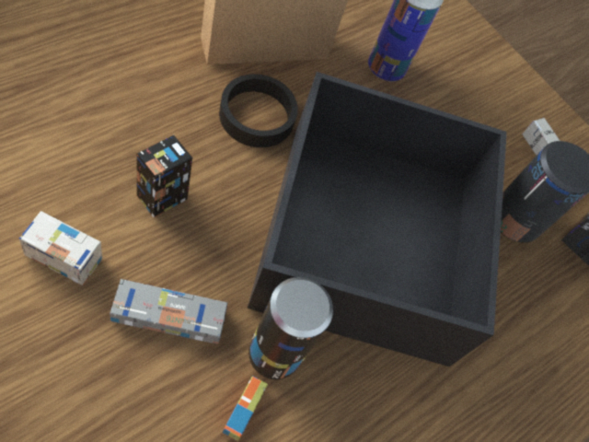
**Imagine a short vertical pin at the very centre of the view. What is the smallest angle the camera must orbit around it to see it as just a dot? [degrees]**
31

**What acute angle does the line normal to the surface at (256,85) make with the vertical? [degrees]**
90

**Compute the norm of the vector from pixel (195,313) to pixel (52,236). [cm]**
15.4

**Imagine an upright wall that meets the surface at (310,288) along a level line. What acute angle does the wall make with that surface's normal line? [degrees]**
1

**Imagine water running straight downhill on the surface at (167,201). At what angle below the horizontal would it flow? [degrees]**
90

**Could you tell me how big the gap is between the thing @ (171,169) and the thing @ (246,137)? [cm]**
9.2

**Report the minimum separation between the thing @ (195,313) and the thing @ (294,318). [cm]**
3.0

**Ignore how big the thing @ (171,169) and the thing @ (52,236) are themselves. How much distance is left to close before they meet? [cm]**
6.9

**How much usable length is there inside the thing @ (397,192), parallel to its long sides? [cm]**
23.1

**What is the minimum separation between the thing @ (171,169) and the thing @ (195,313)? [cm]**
8.4

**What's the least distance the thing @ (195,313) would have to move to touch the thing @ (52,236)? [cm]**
3.3

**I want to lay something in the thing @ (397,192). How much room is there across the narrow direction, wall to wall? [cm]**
20.7

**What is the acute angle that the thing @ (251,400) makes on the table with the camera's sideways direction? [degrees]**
64

